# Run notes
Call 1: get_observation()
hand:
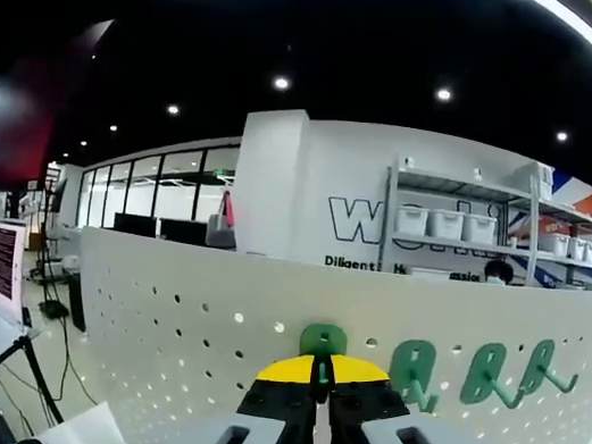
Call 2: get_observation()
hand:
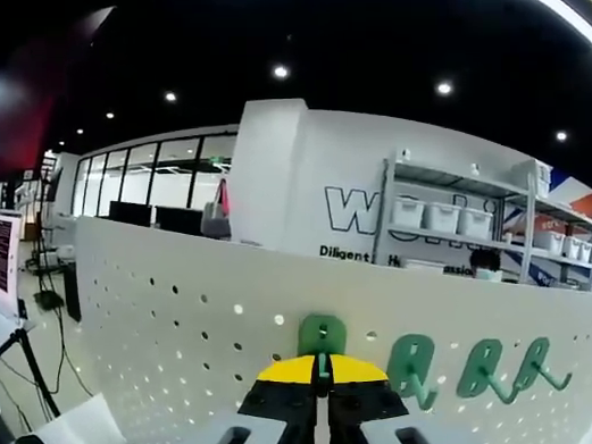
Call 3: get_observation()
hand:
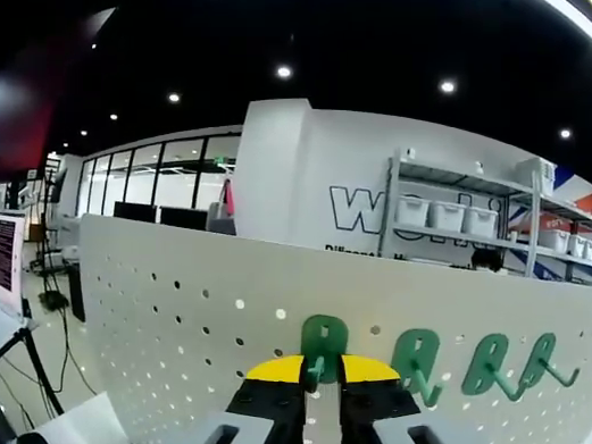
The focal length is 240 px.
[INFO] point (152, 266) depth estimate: 15.5 centimeters
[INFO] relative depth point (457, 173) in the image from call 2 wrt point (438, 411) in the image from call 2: 166.1 centimeters
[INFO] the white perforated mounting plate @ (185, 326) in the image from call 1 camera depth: 14.4 centimeters
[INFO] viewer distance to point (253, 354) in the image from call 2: 12.9 centimeters
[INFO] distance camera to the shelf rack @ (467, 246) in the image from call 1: 164.7 centimeters
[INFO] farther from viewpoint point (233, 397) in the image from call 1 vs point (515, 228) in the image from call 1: point (515, 228) in the image from call 1
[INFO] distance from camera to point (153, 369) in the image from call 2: 15.5 centimeters
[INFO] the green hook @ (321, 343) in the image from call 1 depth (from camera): 11.3 centimeters
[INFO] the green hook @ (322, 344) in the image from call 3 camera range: 11.6 centimeters
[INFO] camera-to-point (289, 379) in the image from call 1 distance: 8.0 centimeters
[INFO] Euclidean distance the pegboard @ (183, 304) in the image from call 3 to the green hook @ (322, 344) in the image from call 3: 9.7 centimeters
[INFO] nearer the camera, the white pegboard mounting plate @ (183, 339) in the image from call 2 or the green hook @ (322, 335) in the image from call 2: the green hook
